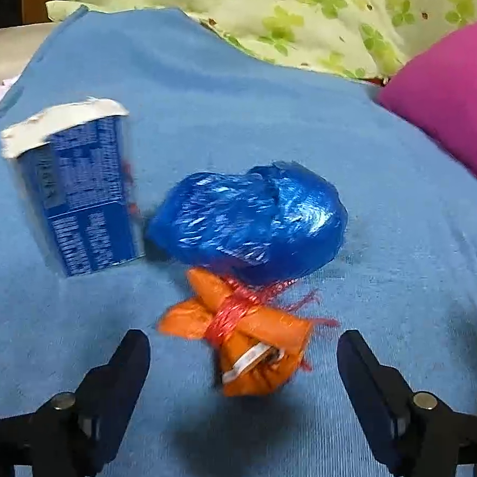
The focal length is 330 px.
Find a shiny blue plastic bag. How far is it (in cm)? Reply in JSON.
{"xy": [270, 223], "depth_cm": 15.3}
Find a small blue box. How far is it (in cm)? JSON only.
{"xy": [66, 155], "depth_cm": 12.8}
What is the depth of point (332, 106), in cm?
40.1
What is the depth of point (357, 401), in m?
0.092
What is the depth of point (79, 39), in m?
0.393
